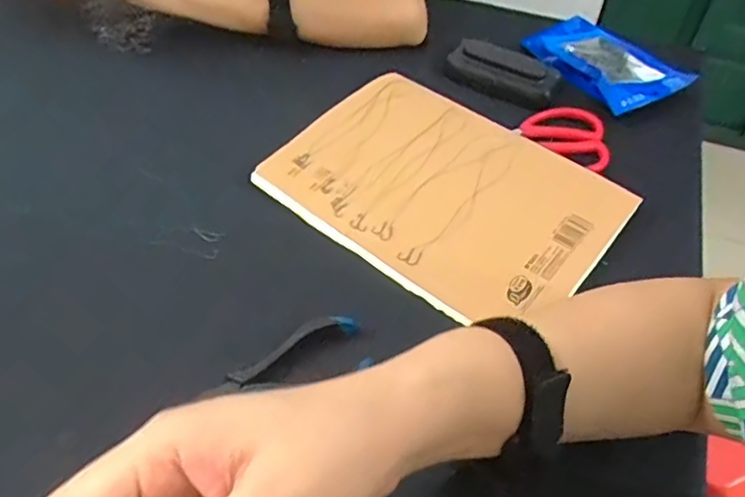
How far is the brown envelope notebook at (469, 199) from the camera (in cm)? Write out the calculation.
Edges: (315, 119), (581, 286)
Actual size ≈ 25.3 cm
Apparent size = √((581 − 315)² + (286 − 119)²) = 314 px
Focal length ≈ 610 px
Depth = focal length × actual size ÷ apparent size = 610 × 25.3 ÷ 314 = 49.1 cm
